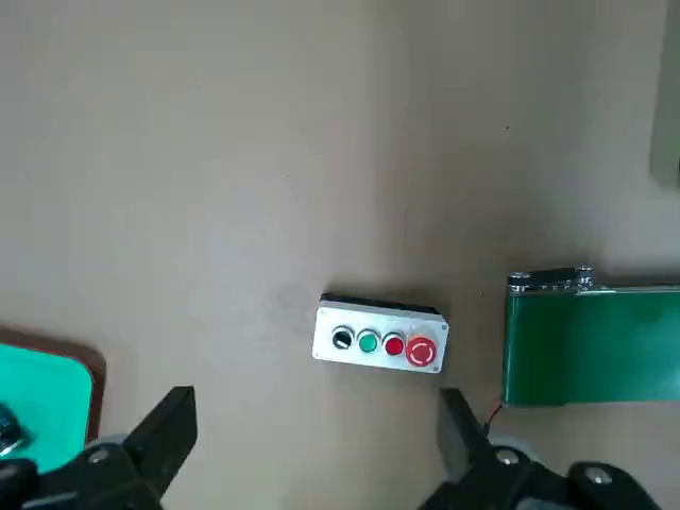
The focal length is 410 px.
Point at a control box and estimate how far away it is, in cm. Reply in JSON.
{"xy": [380, 334], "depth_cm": 52.7}
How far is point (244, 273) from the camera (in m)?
0.58
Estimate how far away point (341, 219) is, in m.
0.57
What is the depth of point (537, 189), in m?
0.56
